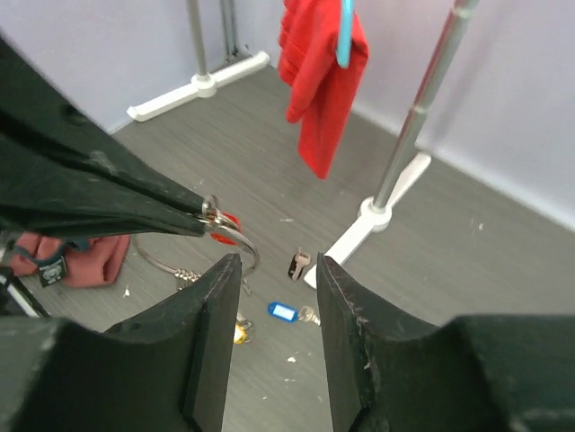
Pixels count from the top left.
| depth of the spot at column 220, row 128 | 30.4 in |
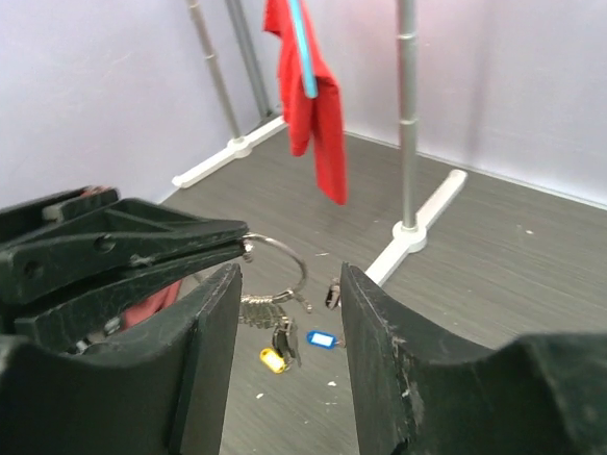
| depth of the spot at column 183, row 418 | 3.0 in |
